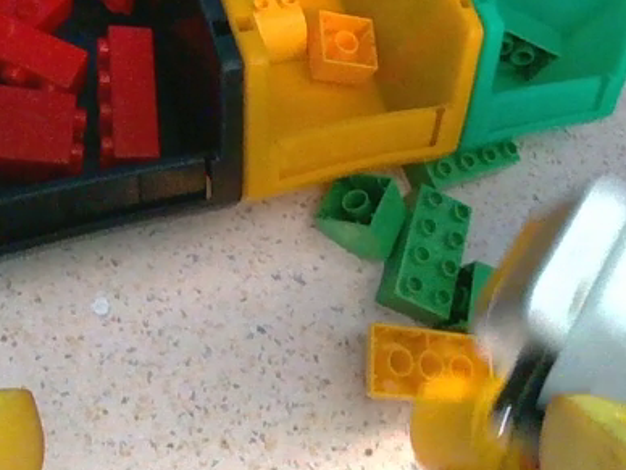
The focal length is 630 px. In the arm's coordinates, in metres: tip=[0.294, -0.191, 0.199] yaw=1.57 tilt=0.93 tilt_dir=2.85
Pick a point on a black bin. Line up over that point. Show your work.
Black bin: pixel (71, 205)
Where the gripper would land: (127, 446)
Gap right in the picture ≈ -0.035 m
Gap up in the picture ≈ 0.085 m
Picture right, in the arm's axes = (cos(yaw), sin(yaw)) = (cos(1.57), sin(1.57)) = (0.001, 1.000)
Picture up, in the arm's axes = (-sin(yaw), cos(yaw)) = (-1.000, 0.001)
Move = gap right · picture right + gap up · picture up = -0.035 · (0.001, 1.000) + 0.085 · (-1.000, 0.001) = (-0.085, -0.035) m
Goal = tip + move = (0.294, -0.191) + (-0.085, -0.035) = (0.209, -0.226) m
Distance to move = √((-0.085)² + (-0.035)²) = 0.092 m
Lined up already (within 0.02 m)? 0.092 ≥ 0.02, so no
